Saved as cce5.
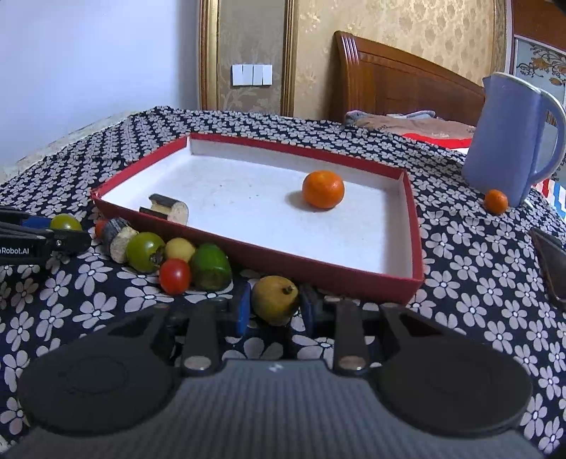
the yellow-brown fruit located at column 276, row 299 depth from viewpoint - 13.3 centimeters
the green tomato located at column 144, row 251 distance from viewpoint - 19.1 centimeters
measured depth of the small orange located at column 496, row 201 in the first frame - 29.8 centimeters
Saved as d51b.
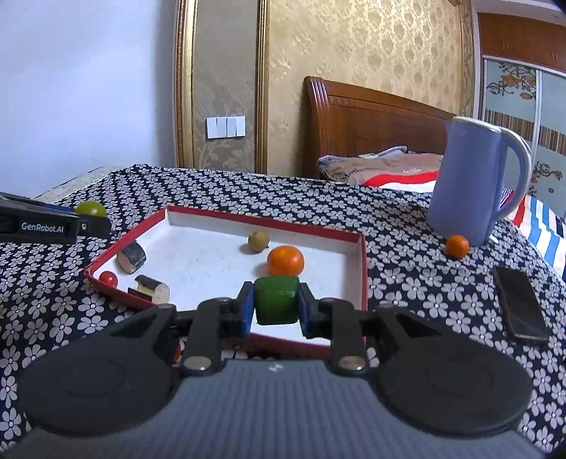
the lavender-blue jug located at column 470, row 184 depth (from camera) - 38.3 centimeters
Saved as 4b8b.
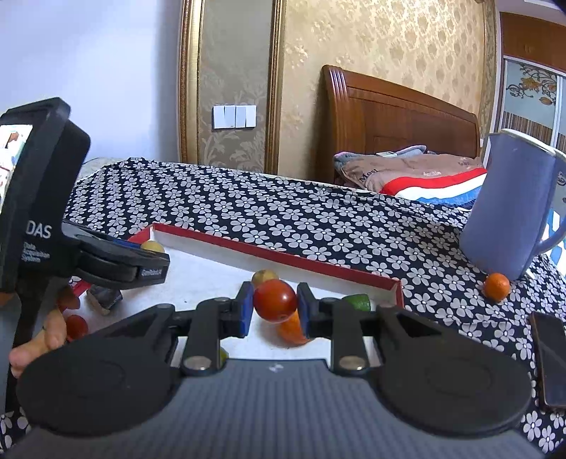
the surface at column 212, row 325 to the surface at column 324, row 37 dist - 131.7 centimeters
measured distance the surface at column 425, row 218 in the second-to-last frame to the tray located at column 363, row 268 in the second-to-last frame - 30.6 centimeters
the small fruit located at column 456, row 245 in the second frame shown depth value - 36.0 centimeters
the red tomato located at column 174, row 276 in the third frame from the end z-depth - 17.6 centimeters
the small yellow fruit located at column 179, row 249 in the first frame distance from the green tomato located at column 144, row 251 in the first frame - 3.0 centimeters
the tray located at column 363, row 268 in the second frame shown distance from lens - 30.0 centimeters
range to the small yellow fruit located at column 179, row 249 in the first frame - 19.7 centimeters
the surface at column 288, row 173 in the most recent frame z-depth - 123.4 centimeters
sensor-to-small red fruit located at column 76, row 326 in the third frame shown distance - 19.0 centimeters
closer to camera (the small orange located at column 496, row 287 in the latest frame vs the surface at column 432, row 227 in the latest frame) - the small orange located at column 496, row 287 in the latest frame
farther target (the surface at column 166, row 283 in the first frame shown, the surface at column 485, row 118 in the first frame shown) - the surface at column 485, row 118 in the first frame shown
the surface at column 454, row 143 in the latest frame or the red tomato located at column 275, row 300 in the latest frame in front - the red tomato located at column 275, row 300 in the latest frame
